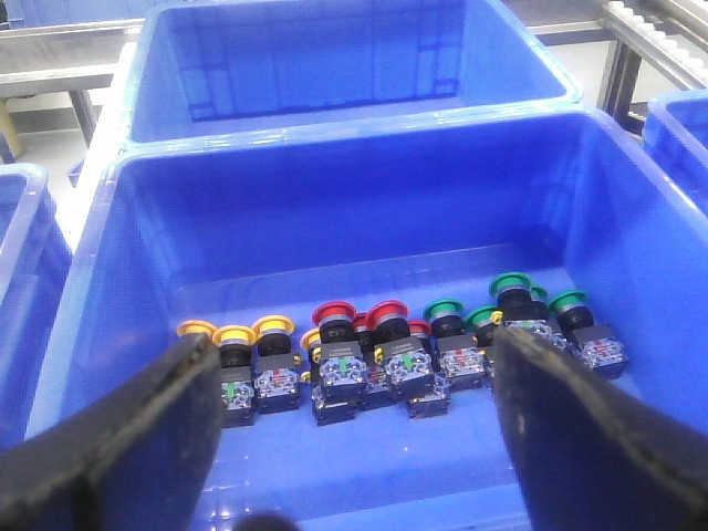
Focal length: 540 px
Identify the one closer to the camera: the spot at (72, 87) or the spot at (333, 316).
The spot at (333, 316)

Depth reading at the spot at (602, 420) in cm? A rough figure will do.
~8 centimeters

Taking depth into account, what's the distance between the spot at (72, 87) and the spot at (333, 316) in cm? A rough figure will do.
~82 centimeters

